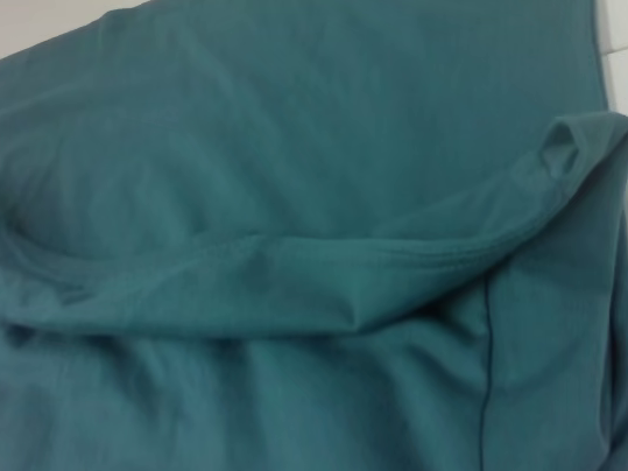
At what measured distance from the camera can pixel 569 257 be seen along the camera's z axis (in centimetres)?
25.8

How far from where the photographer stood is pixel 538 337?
24.4 centimetres

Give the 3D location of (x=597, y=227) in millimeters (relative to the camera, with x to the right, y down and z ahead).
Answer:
(104, -3, 259)

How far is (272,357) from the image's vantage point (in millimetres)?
287

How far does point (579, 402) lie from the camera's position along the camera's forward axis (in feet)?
0.733

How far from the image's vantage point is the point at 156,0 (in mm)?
570

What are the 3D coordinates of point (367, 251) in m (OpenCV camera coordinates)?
(0.022, 0.007, 0.293)

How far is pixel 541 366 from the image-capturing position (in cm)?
23.7

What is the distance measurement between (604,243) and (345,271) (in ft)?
0.333

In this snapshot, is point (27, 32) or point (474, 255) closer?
point (474, 255)

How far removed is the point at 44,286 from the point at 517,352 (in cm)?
25.4

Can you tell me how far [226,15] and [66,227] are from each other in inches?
7.52

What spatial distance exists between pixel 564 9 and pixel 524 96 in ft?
0.198

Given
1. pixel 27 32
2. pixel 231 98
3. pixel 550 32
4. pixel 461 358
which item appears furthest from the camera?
pixel 27 32

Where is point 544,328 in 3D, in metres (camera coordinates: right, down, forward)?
(0.081, 0.032, 0.245)

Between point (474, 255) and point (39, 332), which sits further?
point (39, 332)

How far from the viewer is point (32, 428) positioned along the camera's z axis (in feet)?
1.062

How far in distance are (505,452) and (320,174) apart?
0.171m

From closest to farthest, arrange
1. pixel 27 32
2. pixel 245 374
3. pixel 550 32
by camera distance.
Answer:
pixel 245 374, pixel 550 32, pixel 27 32

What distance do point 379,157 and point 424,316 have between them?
0.097 m

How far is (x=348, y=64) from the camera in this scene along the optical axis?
40.0 cm

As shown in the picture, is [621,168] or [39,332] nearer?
[621,168]

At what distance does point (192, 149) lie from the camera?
414mm
